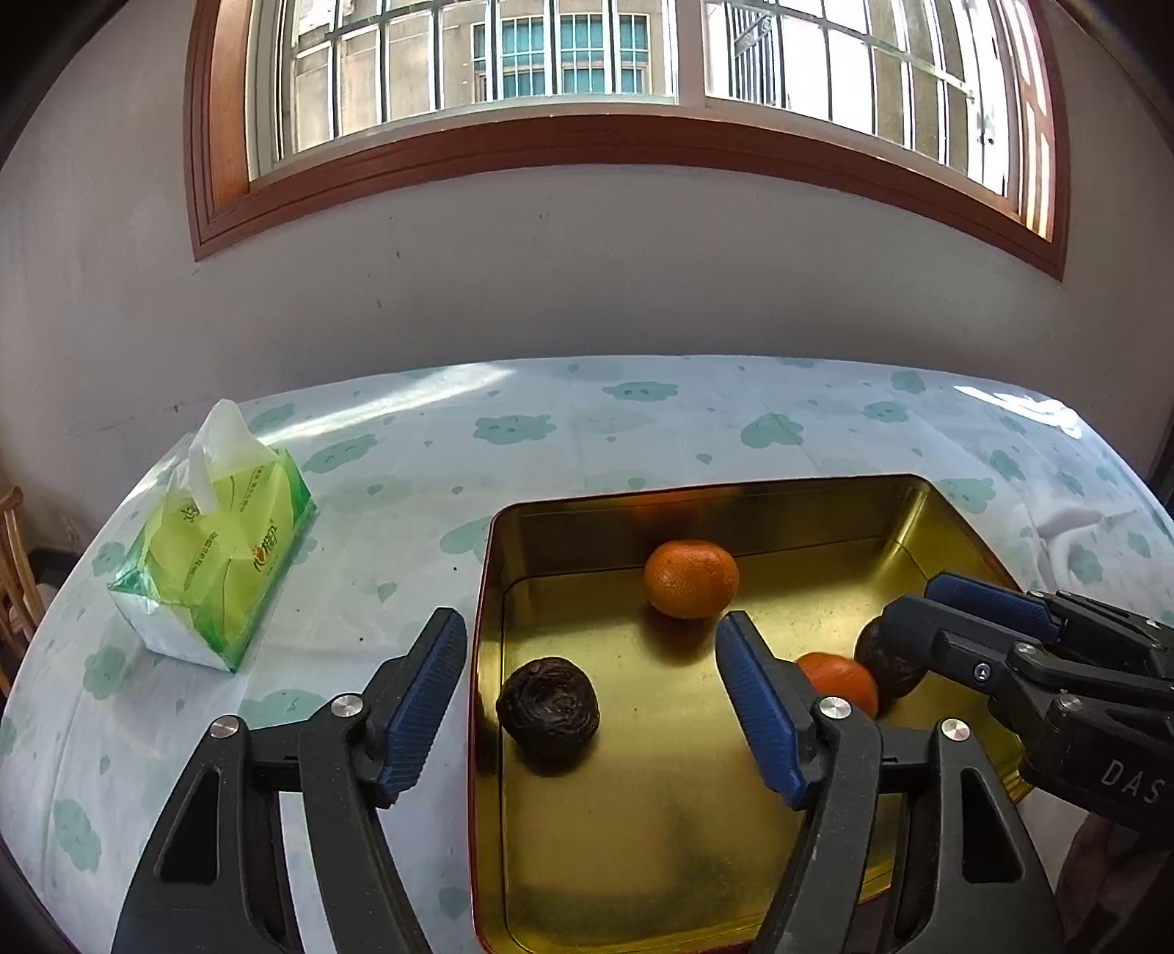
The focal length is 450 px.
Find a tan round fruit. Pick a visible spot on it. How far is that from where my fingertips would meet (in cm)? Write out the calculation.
Where the fingertips would meet: at (588, 615), depth ~ 13.1 cm
Tan round fruit: at (690, 577), depth ~ 18.3 cm
Ahead = object depth - fingertip depth = 18.3 - 13.1 = 5.2 cm
Right of the fingertips ~ 4.2 cm
Down from the fingertips ~ -0.2 cm
Total distance = sqrt(ahead**2 + right**2 + down**2) = sqrt(5.2**2 + 4.2**2 + (-0.2)**2) = 6.7 cm
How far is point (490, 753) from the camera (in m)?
0.131
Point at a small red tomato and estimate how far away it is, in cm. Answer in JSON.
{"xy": [841, 677], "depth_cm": 13.9}
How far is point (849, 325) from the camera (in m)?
0.539
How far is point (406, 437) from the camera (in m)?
0.347
